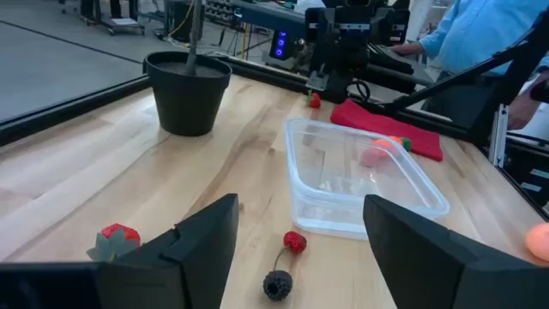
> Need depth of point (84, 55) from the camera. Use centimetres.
Around 242.1cm.
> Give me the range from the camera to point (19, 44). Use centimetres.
I'd say 236.3cm.
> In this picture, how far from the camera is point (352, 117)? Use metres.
0.638m.
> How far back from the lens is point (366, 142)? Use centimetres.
The camera is 42.3cm from point (366, 142).
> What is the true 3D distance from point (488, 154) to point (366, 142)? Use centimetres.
It's about 41.8cm.
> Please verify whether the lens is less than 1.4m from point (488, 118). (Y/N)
Y.
